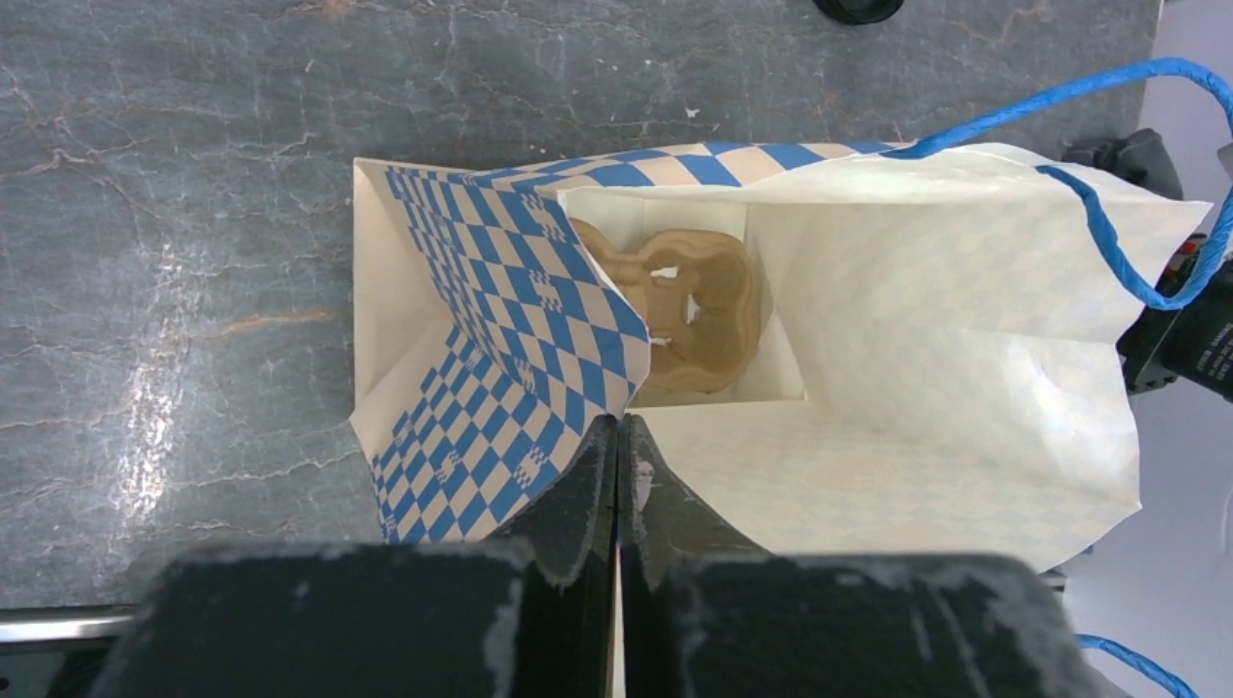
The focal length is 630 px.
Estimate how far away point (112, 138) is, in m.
0.300
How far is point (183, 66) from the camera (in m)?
0.309
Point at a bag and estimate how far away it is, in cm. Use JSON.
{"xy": [918, 428], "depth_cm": 33.4}
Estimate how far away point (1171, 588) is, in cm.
67.9
